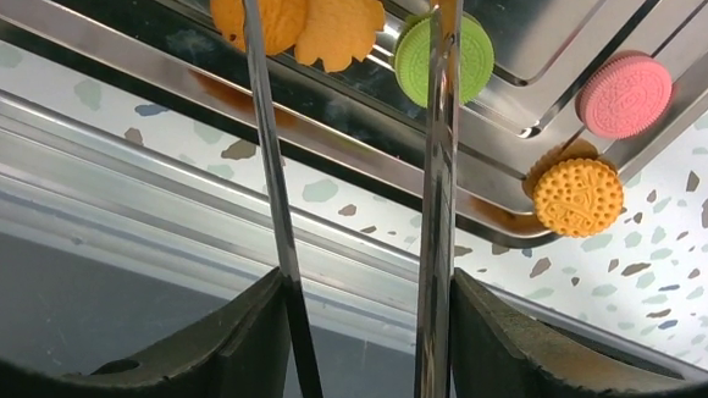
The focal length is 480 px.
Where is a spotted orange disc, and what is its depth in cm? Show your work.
Pixel: (579, 195)
Edges: (534, 197), (623, 197)
Apparent size = 623 - 534 = 89 px
Actual size ≈ 4.8 cm
Distance = focal length × actual size / apparent size = 480 × 4.8 / 89 = 25.9 cm
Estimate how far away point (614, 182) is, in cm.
26.4
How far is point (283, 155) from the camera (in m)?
0.24
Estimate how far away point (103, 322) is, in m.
0.32
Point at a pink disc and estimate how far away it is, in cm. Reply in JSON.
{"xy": [625, 98], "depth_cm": 24.1}
